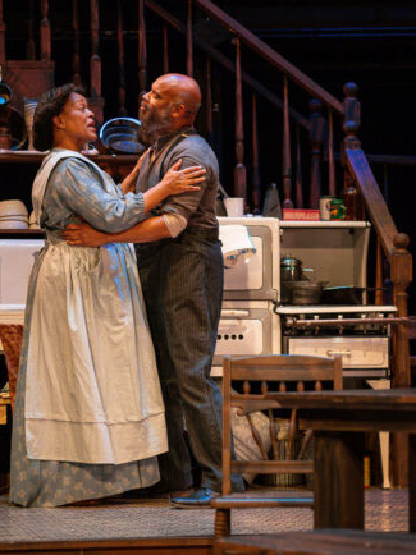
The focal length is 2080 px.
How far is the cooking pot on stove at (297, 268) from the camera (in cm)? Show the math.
Edges: (280, 269), (313, 269)
True size ≈ 17.7 cm
Size in pixels = 313 - 280 = 33 px
Distance = focal length × true size / size in pixels = 2080 × 17.7 / 33 = 1115.6 cm
